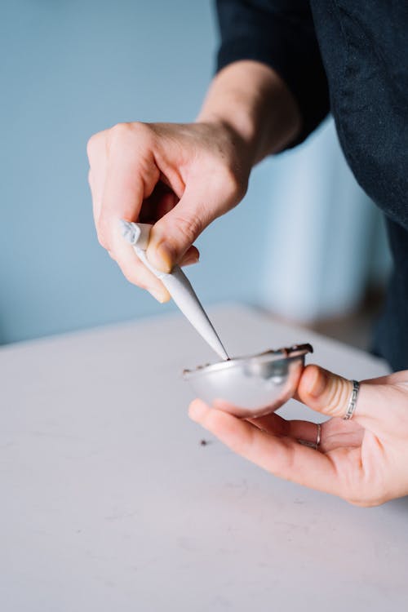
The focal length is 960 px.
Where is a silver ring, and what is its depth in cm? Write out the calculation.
Position in the image: (352, 401)
Edge pixels: (347, 420), (357, 380)
Apparent span = sqrt((357 - 347)^2 + (420 - 380)^2) = 41 px
Real span: about 2.2 cm
Distance from the camera = focal length * real span / apparent span = 960 * 2.2 / 41 = 51.5 cm
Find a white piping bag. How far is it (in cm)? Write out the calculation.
Position in the image: (175, 286)
Edge pixels: (122, 219), (228, 358)
Apparent span = sqrt((228 - 122)^2 + (358 - 219)^2) = 175 px
Real span: about 10.1 cm
Distance from the camera = focal length * real span / apparent span = 960 * 10.1 / 175 = 55.4 cm
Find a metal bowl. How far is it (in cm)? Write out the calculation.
Position in the image: (250, 380)
Edge pixels: (194, 392), (302, 369)
Apparent span = sqrt((302 - 194)^2 + (392 - 369)^2) = 110 px
Real span: about 5.7 cm
Distance from the camera = focal length * real span / apparent span = 960 * 5.7 / 110 = 49.7 cm
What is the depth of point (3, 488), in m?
0.551
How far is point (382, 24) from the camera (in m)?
0.538
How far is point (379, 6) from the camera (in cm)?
53.6
